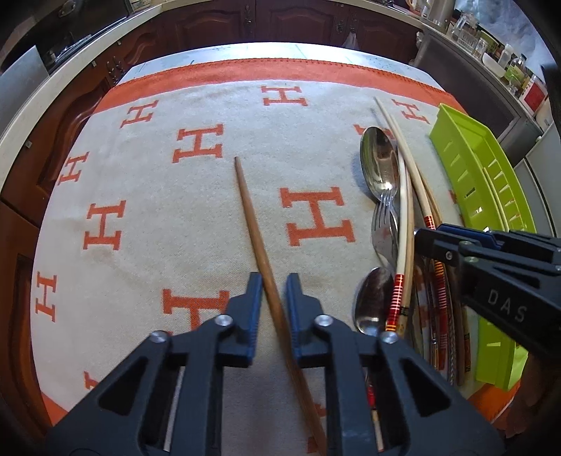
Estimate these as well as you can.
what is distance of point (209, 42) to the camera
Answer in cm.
Estimated at 61 centimetres.

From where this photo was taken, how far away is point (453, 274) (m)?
Looks like 0.12 metres.

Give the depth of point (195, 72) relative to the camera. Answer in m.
Approximately 0.24 metres.

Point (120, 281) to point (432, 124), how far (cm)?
Best guess: 38 centimetres.

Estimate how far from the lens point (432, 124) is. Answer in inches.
The camera is 8 inches from point (432, 124).

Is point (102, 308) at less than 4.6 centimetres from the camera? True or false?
false

